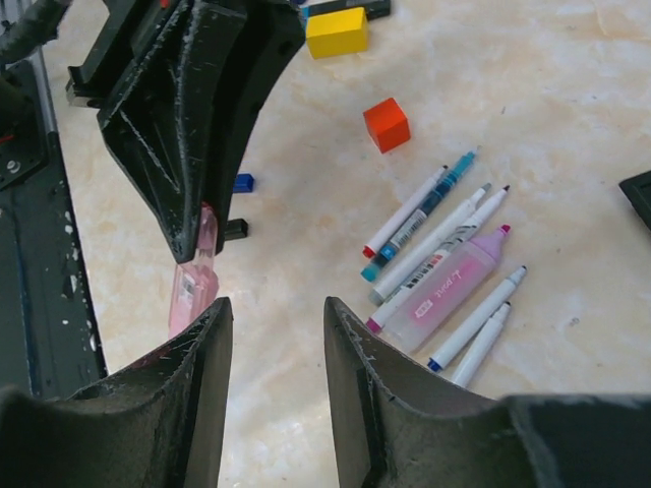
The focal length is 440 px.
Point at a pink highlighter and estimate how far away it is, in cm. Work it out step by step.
Pixel: (440, 294)
Edge pixels: (436, 270), (465, 298)
Apparent size = √((465 − 436)² + (298 − 270)²) = 40 px
Physical size ≈ 2.4 cm
Depth = focal length × physical size / apparent size = 440 × 2.4 / 40 = 26.4 cm
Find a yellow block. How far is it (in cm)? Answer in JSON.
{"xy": [336, 33], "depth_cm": 37.1}
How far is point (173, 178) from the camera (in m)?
0.214
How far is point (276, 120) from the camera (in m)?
0.388
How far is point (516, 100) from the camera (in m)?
0.317
